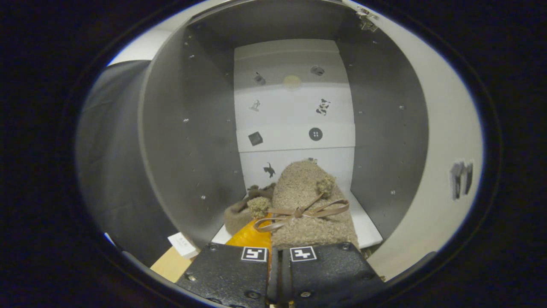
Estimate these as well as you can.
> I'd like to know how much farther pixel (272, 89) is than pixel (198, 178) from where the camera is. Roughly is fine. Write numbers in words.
twelve centimetres
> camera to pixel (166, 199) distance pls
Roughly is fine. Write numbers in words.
fifteen centimetres
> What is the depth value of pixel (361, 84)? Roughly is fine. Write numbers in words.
twenty-five centimetres
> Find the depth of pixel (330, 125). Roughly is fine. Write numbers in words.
thirty-six centimetres
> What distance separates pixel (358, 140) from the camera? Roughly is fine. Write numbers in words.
thirty-four centimetres
